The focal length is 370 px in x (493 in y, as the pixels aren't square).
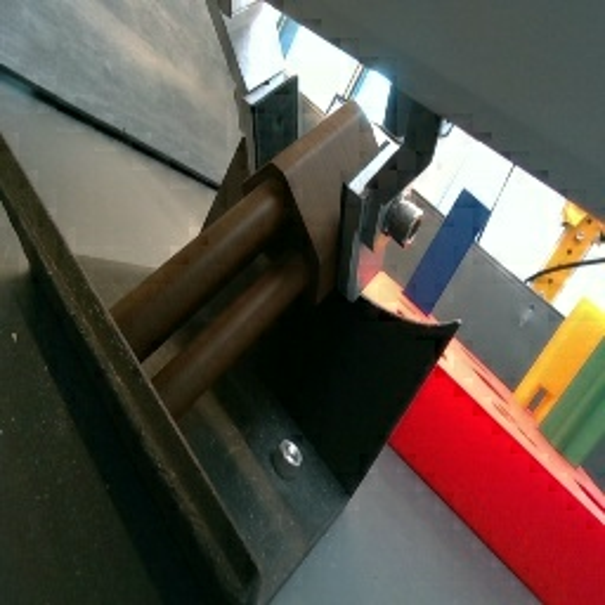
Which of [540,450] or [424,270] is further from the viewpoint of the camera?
[424,270]

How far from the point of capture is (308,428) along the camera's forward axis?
15.8cm

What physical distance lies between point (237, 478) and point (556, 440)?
0.976 ft

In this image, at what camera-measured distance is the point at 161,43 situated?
366mm

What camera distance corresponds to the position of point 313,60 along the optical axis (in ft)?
11.645

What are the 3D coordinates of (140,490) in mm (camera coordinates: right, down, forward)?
(-42, 38, 99)

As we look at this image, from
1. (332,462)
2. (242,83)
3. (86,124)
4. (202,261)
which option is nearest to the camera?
(202,261)

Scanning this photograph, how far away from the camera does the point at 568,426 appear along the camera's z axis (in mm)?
296

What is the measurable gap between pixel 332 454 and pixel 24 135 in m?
0.213

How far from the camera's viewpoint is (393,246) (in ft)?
1.919

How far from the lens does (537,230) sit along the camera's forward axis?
240.6cm

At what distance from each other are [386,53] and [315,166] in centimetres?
4.4

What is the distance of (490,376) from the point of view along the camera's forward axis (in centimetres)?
38.5

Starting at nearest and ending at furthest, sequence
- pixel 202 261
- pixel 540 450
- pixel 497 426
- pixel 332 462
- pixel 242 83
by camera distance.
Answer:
1. pixel 202 261
2. pixel 242 83
3. pixel 332 462
4. pixel 497 426
5. pixel 540 450

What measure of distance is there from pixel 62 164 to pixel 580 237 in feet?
2.080

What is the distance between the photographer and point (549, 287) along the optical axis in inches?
21.38

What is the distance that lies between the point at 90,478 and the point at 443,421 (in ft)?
0.636

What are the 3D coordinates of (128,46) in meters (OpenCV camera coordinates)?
(-0.150, -0.173, 0.329)

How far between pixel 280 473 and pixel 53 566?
7.2 centimetres

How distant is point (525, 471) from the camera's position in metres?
0.213

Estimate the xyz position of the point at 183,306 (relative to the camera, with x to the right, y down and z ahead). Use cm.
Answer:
(-3.1, 0.1, 10.3)

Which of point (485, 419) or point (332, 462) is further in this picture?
point (485, 419)

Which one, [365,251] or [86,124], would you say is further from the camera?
[86,124]
